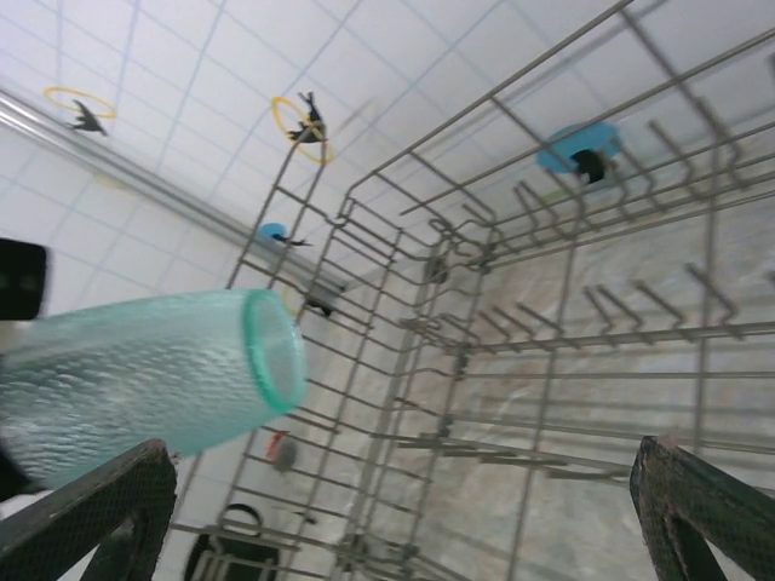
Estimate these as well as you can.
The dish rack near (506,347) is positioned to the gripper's right.
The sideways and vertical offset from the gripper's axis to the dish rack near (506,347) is 10.2 centimeters to the right and 17.1 centimeters down.
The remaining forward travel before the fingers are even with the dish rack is 30.9 centimeters.
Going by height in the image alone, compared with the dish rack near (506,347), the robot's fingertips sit lower.
